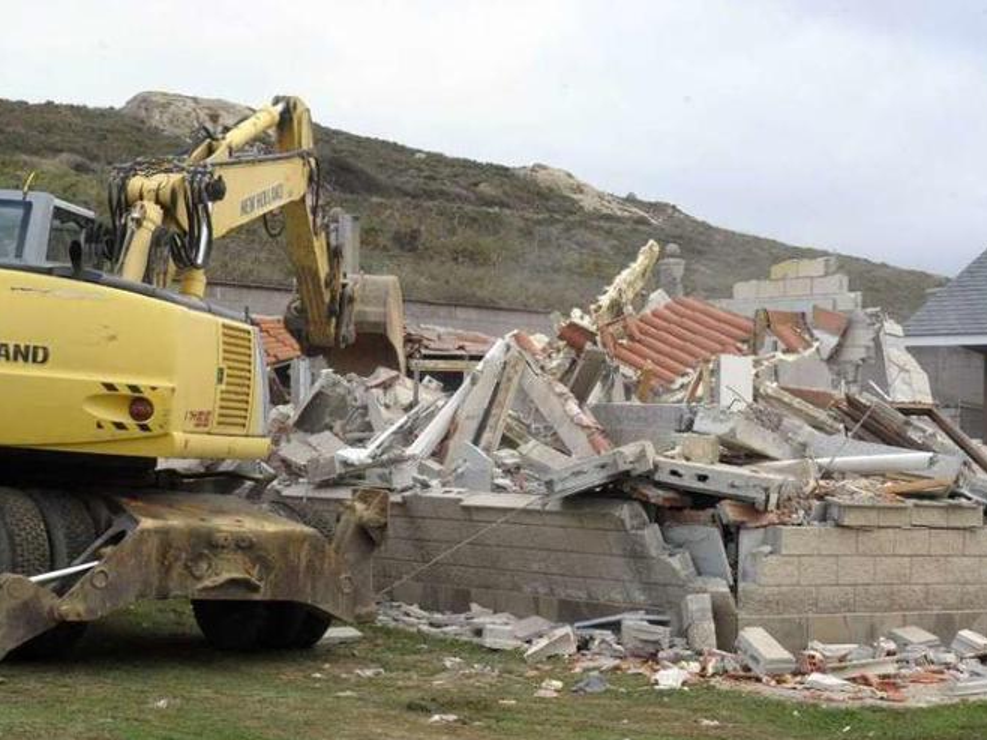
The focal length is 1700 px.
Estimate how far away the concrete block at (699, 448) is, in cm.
1271.1
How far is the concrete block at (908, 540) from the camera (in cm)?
1251.2
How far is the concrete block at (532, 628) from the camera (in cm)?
1245.3
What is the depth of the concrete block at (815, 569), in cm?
1204.7
